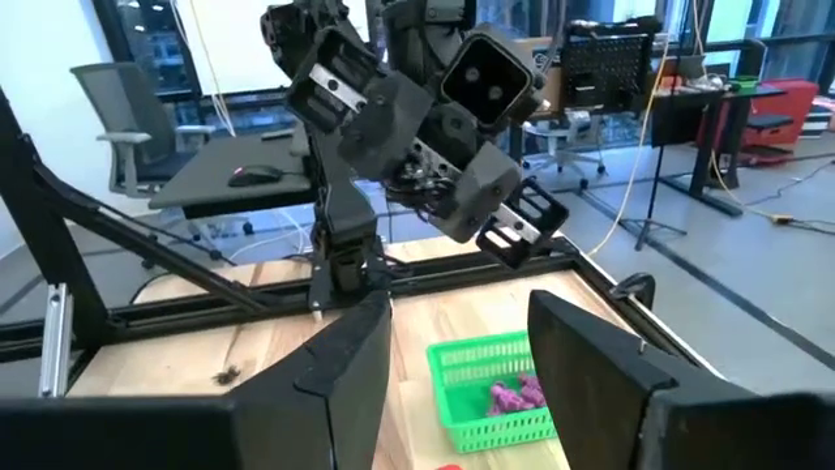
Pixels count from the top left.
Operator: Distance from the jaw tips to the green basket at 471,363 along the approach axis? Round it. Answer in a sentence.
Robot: The gripper's remaining advance to be level with the green basket at 471,363 is 31cm.
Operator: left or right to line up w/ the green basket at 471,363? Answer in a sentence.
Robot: With the gripper as reference, the green basket at 471,363 sits to the right.
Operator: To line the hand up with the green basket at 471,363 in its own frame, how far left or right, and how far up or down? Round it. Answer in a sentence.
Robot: To center the green basket at 471,363 on the tool axis, the gripper moves 4cm to the right and 25cm down.
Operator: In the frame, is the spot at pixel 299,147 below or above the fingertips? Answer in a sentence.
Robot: In the frame, the spot at pixel 299,147 is above the fingertips.
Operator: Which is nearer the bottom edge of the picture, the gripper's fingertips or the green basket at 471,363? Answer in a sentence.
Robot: The green basket at 471,363 is nearer the bottom of the picture than the gripper's fingertips.
